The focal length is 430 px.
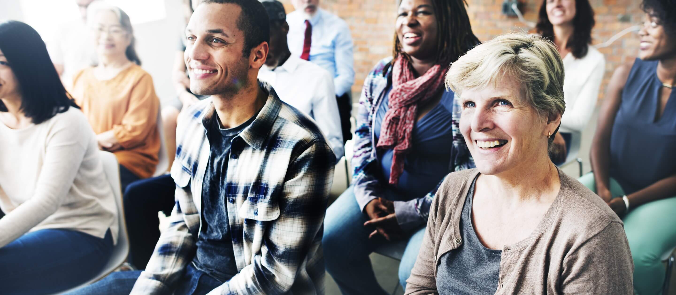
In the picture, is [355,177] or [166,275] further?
[355,177]

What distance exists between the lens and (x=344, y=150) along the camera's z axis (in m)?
2.04

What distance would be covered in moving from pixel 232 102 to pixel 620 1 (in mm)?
1593

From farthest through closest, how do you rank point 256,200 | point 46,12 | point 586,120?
point 586,120
point 46,12
point 256,200

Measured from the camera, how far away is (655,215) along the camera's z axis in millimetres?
1699

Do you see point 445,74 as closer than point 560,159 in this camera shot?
Yes

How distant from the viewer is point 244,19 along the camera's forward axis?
1.21m

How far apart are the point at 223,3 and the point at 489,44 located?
2.30 ft

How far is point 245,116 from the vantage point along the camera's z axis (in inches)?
51.1

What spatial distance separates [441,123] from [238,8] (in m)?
0.86

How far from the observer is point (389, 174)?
177cm

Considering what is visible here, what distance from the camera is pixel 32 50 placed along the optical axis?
143cm

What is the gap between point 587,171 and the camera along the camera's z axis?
199 cm

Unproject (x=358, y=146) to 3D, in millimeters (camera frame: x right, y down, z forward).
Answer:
(90, -5, 1886)

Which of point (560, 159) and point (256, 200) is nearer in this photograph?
point (256, 200)

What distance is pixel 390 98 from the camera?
1.71m

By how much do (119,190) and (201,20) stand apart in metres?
0.89

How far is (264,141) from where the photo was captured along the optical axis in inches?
49.5

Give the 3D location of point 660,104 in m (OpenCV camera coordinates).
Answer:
(1.28, -0.17, 1.73)

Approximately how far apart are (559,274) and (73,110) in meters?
1.62

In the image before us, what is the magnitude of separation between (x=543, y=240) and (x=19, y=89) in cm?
161

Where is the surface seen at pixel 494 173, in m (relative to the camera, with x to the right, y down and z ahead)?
(0.36, 0.06, 0.99)

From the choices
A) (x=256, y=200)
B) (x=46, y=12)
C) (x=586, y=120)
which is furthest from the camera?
(x=586, y=120)
